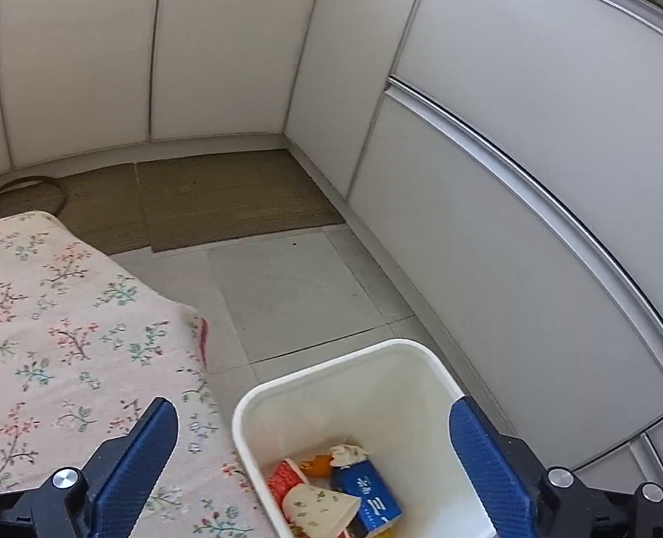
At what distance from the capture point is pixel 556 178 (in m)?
0.431

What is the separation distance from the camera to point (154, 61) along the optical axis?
2.430 ft

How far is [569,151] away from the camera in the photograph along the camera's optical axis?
404mm

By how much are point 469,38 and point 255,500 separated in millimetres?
674

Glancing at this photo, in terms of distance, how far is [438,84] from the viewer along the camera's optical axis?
570mm

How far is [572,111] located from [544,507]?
50.0 centimetres

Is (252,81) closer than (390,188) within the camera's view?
No

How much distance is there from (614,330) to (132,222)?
95.2 cm

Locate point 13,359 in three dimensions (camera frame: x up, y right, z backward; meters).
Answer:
(-0.077, -0.300, -0.245)

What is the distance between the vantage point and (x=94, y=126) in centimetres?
77.2

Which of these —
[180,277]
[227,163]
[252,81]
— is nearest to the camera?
[180,277]

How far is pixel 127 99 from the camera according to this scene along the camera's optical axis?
2.533ft

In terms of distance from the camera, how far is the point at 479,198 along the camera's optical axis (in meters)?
0.554

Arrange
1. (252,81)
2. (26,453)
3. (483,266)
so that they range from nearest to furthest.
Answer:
1. (26,453)
2. (483,266)
3. (252,81)

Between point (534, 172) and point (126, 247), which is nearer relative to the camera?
point (534, 172)

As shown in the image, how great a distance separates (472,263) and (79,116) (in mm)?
964

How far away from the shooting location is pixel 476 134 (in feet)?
1.737

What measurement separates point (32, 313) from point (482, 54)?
692mm

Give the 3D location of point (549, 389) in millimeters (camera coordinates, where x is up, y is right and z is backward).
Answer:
(-176, 339, -477)

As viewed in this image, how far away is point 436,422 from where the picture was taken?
0.377 m

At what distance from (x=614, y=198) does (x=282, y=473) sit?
57.2cm

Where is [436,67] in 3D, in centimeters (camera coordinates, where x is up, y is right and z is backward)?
(35.8, 18.5, -56.5)

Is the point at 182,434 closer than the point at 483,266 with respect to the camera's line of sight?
Yes
